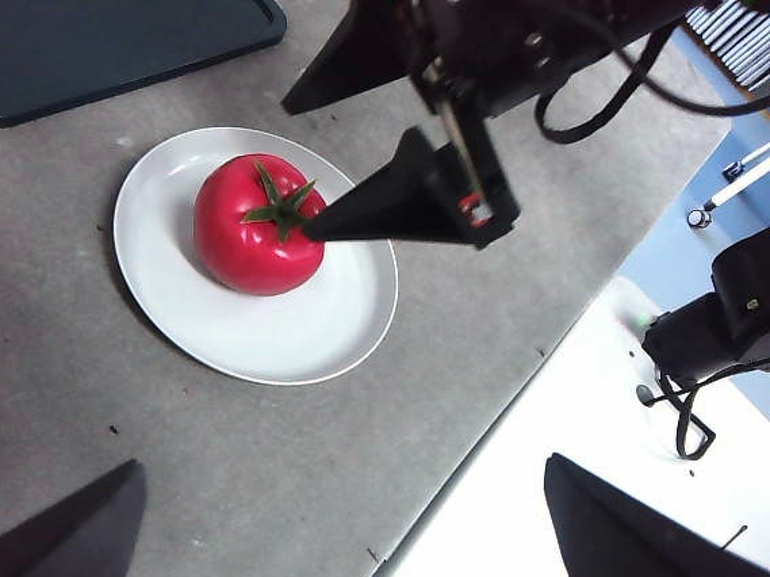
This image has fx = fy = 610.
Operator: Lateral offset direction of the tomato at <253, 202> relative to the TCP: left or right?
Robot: left
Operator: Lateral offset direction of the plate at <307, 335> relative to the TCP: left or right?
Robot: left
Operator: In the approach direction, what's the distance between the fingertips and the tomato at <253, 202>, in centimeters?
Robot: ~25.1 cm
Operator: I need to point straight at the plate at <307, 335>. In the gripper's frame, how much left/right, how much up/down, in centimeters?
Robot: left 2.7 cm; down 7.4 cm
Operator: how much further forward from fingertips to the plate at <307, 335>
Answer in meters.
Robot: ~0.264 m
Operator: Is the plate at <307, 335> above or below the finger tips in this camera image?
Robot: above
